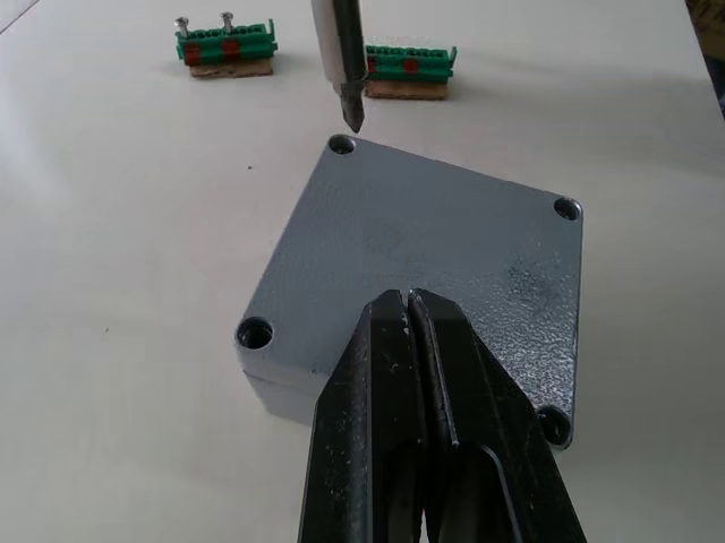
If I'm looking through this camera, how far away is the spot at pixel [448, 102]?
about 24.0 centimeters
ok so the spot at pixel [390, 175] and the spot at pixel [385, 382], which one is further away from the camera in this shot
the spot at pixel [390, 175]
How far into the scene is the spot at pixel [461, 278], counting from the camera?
about 11.1 centimeters
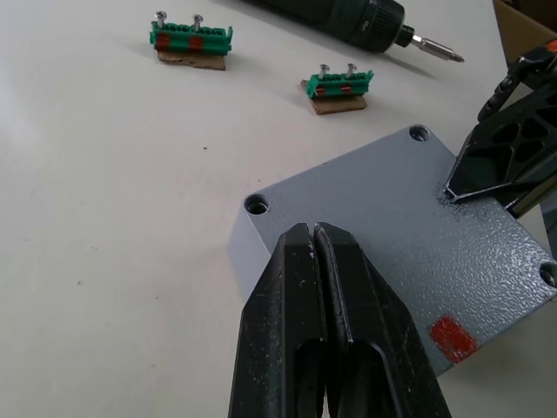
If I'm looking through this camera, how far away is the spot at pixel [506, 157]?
about 12.9 centimeters
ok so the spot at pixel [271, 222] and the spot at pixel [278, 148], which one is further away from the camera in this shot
the spot at pixel [278, 148]
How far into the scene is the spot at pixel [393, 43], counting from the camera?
about 27.4 centimeters
